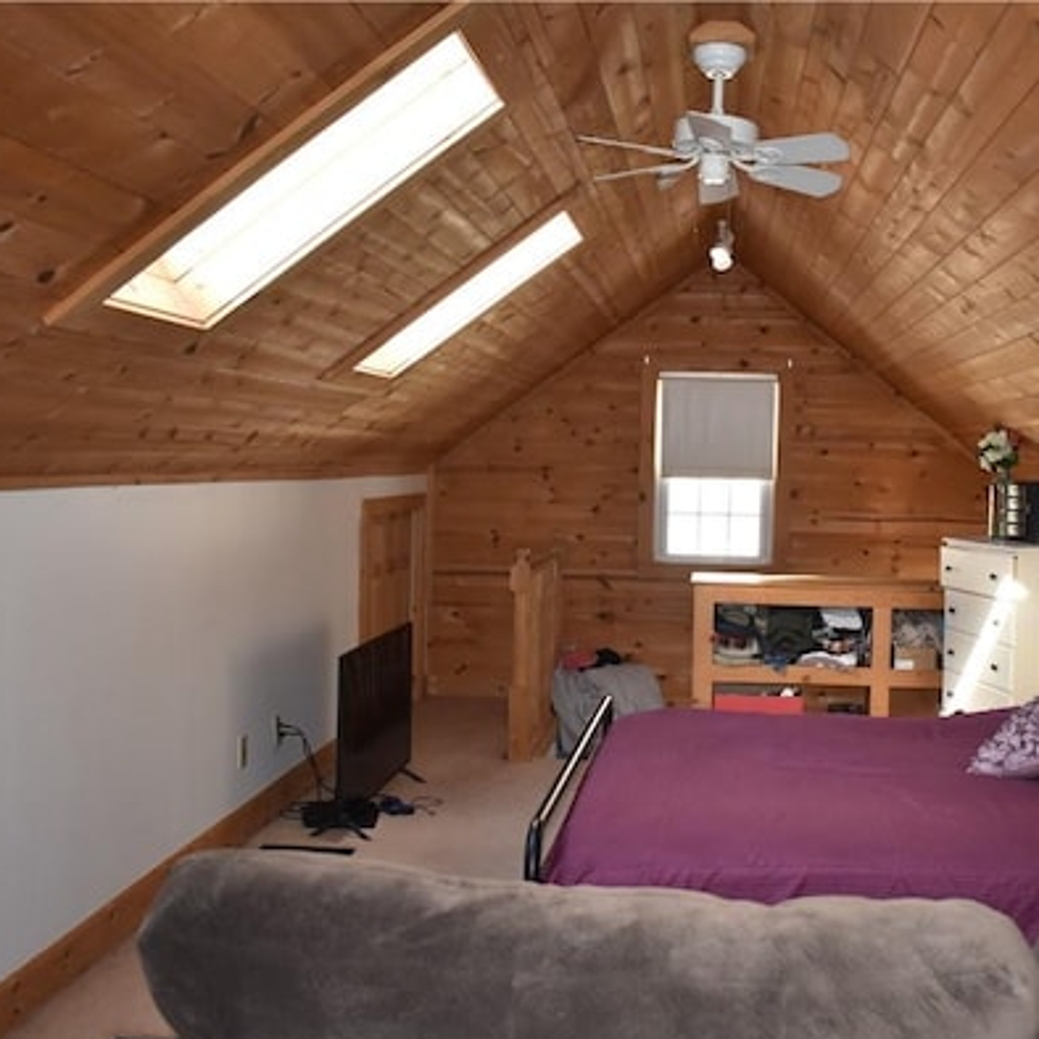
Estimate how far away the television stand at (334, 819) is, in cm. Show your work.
Endpoints: (299, 813), (378, 820)
Actual size ~ 33.6 cm
Apparent size = sqrt((378 - 299)**2 + (820 - 813)**2) = 79 px
Focal length ~ 1150 px
Distance from the camera = focal length * actual size / apparent size = 1150 * 33.6 / 79 = 489.1 cm
